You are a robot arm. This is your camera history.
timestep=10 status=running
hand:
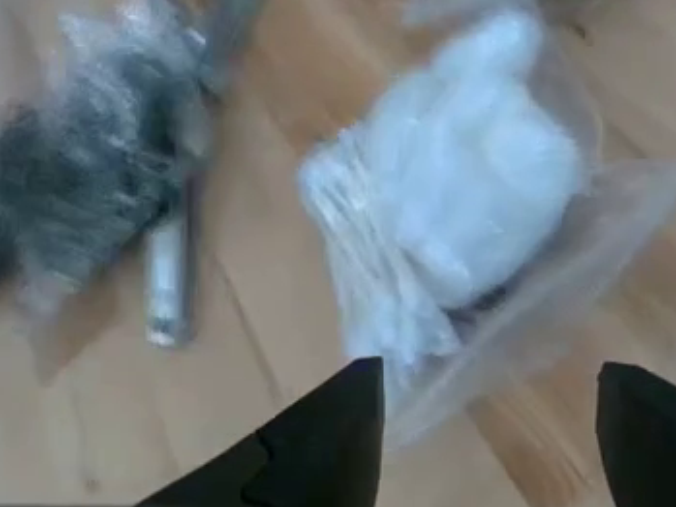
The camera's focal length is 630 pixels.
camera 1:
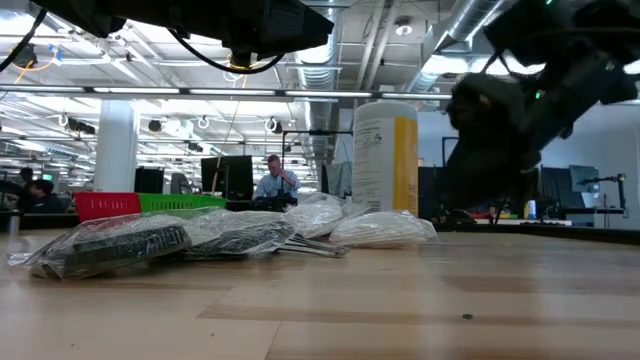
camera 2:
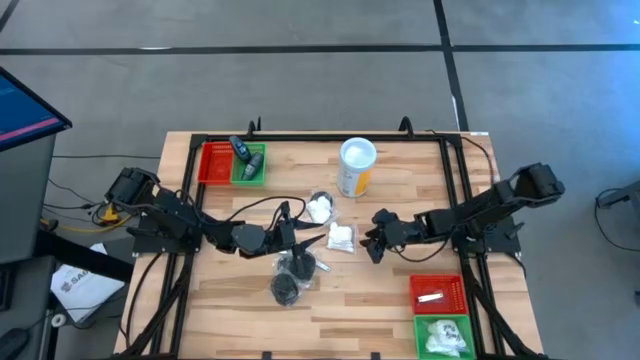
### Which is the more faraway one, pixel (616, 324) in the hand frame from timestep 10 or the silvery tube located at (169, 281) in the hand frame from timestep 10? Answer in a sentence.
The silvery tube located at (169, 281) in the hand frame from timestep 10 sits farther back.

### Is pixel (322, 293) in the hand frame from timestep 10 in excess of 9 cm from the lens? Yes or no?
yes

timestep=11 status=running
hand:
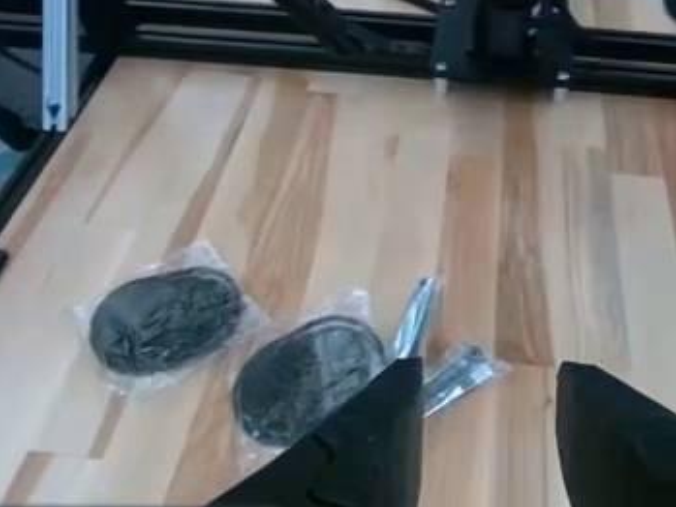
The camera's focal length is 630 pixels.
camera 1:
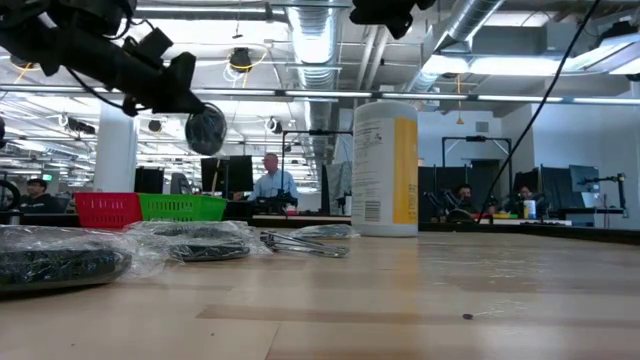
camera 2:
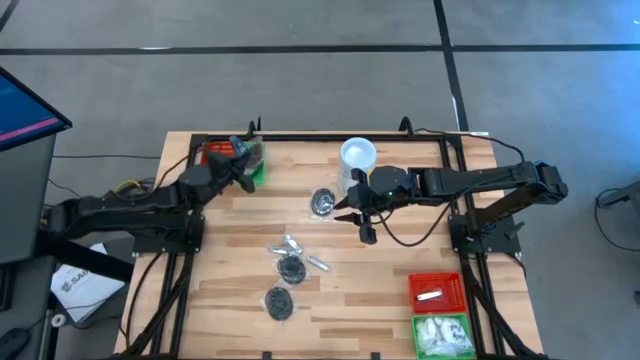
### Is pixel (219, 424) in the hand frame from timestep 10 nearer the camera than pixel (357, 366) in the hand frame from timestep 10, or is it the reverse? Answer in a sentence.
Pretty sure it's pixel (357, 366) in the hand frame from timestep 10.

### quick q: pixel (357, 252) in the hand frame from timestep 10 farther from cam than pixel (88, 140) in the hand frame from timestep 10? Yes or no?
no

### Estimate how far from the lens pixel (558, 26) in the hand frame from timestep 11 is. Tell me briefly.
About 53.2 cm from the camera.

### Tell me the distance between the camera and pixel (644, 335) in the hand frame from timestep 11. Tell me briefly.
Depth: 39.3 cm.

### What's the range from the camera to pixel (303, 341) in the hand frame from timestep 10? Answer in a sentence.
The depth is 19.5 cm.

